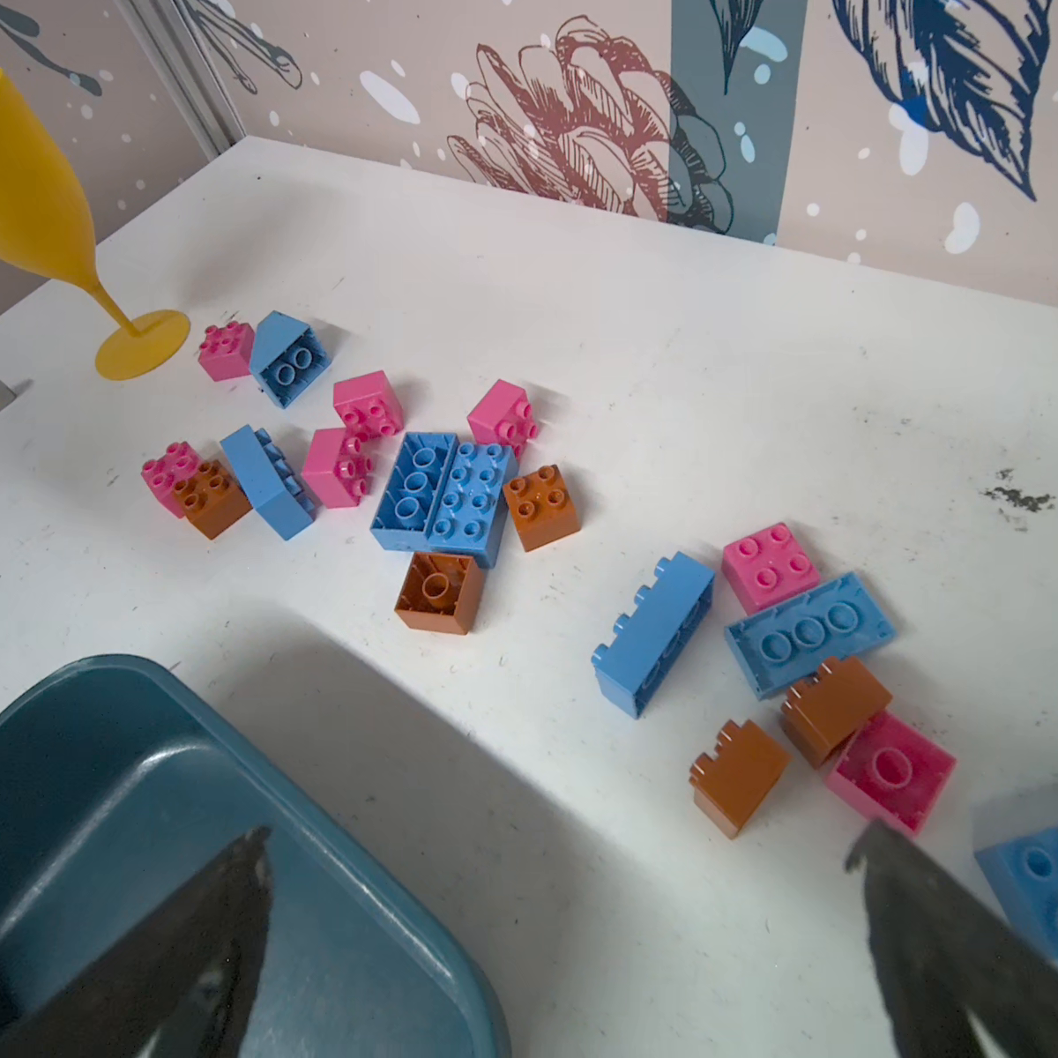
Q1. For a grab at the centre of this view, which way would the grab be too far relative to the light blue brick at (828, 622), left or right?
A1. left

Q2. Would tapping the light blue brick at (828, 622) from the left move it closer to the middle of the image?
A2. no

